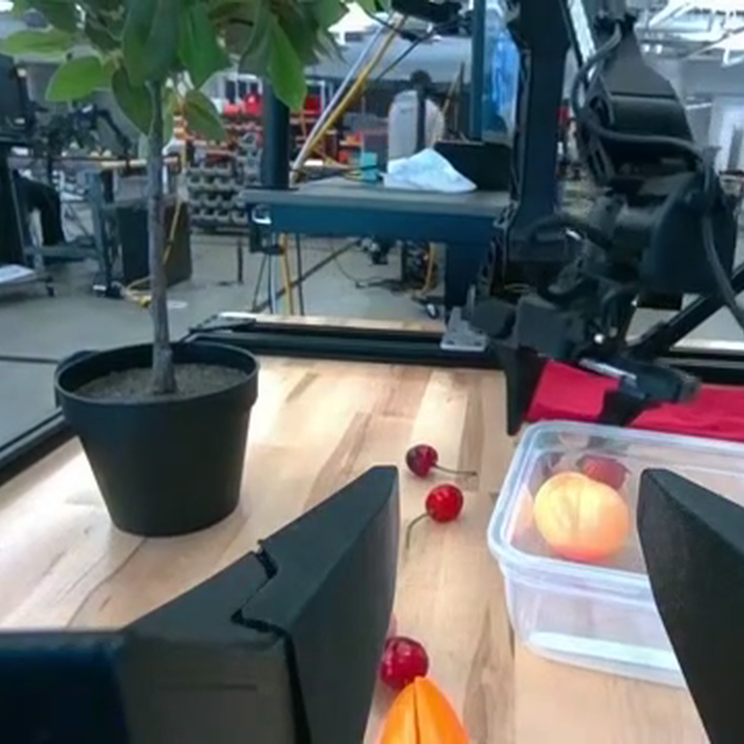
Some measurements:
### Which way is the berry at (401, 654), left or right of the gripper jaws?
left

### Given the gripper's current pointing direction, how far ahead of the fingertips is the berry at (401, 654)? Use cm. A rough figure will do. Don't use digits.
fifteen centimetres

### Should the arm shift up or down, in the image from its camera, to be aimed at the berry at (401, 654)?
down

